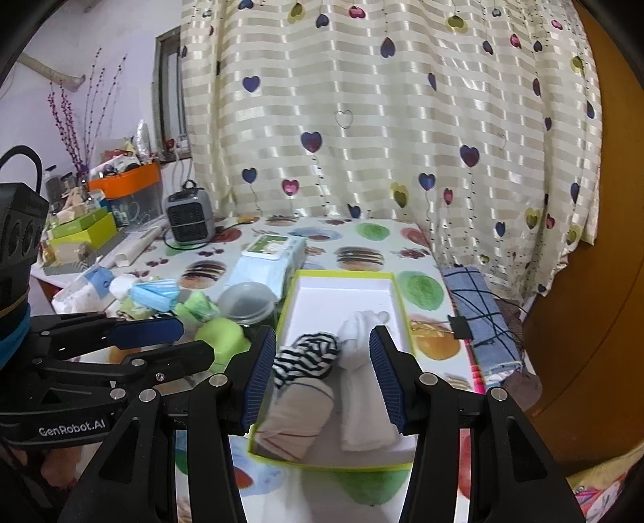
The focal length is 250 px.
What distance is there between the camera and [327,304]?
0.36 m

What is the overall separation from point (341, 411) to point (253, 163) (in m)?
0.64

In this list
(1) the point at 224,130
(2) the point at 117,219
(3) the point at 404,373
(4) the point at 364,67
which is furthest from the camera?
(2) the point at 117,219

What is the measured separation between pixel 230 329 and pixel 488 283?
80.0 centimetres

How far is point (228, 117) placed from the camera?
1.842 ft

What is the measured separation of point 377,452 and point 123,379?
0.20 meters

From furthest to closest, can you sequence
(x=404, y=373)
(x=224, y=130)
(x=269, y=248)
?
(x=224, y=130) → (x=269, y=248) → (x=404, y=373)

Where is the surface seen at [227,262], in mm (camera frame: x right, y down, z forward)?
(-186, -14, 472)

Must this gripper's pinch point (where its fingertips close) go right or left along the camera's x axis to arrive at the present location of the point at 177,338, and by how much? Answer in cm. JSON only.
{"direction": "left", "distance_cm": 10.5}

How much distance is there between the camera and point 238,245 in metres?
0.54

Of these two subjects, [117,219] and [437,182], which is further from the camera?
[117,219]

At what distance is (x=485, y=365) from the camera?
44.2 centimetres

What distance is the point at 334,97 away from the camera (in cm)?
51.3

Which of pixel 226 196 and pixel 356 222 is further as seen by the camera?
pixel 226 196

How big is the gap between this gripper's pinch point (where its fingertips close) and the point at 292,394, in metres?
0.10

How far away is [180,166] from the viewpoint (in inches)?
28.05

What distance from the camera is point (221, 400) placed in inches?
2.73

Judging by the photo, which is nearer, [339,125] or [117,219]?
[339,125]

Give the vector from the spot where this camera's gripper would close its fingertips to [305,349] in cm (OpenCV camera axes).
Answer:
(-1.7, 4.6, 11.9)

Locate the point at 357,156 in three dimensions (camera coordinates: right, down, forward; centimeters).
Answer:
(9.7, -29.9, 60.3)

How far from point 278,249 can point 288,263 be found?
0.109ft

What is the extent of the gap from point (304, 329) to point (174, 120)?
93.2cm

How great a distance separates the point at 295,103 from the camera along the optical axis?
0.56 metres

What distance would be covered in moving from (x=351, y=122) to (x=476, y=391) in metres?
0.62

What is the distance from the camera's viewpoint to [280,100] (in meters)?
0.55

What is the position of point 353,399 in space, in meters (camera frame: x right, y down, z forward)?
(0.032, 0.123, 0.211)

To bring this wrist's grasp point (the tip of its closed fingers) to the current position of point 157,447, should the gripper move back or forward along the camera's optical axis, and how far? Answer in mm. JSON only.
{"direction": "back", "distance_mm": 84}
